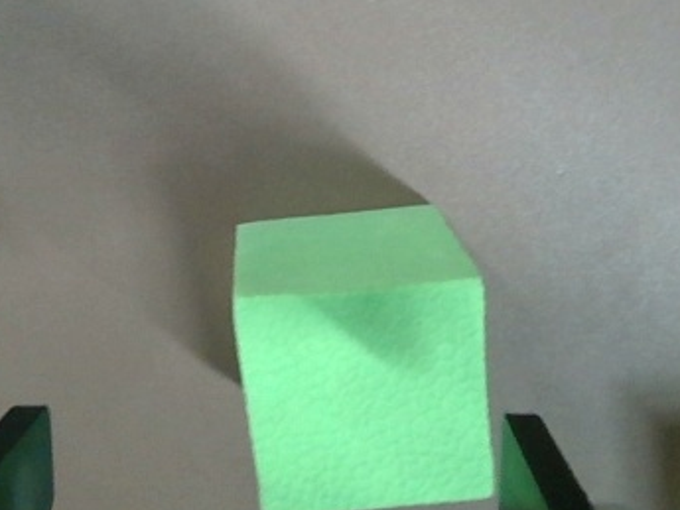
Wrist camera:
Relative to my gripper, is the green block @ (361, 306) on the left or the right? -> The green block @ (361, 306)? right.
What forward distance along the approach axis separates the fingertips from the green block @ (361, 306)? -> Roughly 1.4cm.
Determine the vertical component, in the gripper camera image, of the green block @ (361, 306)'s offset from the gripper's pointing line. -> That's 2.8cm up, gripper frame.
